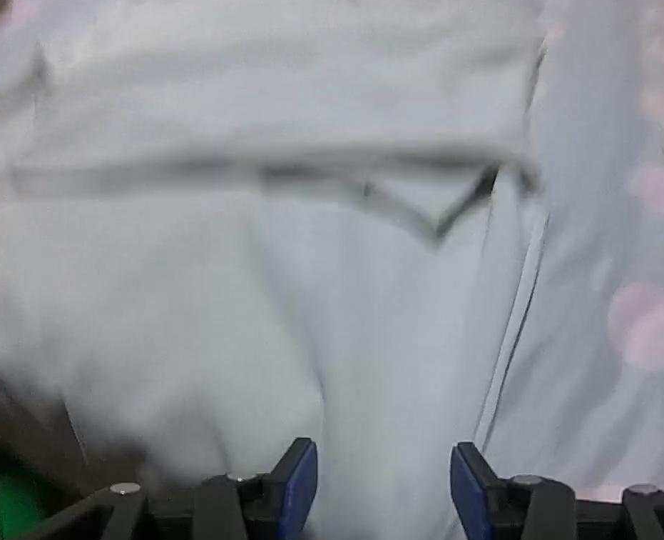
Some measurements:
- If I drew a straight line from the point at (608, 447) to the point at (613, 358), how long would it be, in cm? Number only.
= 6.5
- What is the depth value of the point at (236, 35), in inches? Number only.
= 21.1
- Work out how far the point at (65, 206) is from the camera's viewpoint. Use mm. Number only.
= 393
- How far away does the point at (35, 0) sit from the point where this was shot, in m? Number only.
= 0.685
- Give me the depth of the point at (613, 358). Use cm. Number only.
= 32.2
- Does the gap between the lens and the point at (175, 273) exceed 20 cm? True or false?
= True
